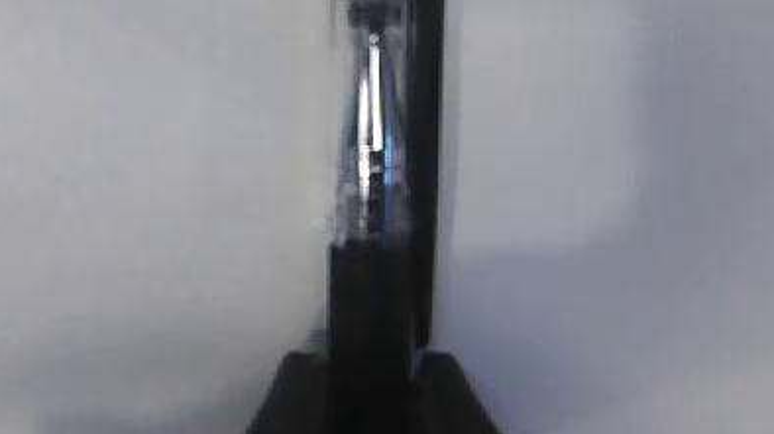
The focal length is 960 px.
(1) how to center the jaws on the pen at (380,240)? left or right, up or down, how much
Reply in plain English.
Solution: The lateral and vertical move bringing the gripper in line with the pen at (380,240) is 2 millimeters right and 21 millimeters up.
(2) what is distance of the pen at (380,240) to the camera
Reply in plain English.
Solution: The camera sees the pen at (380,240) at a depth of 111 millimeters.
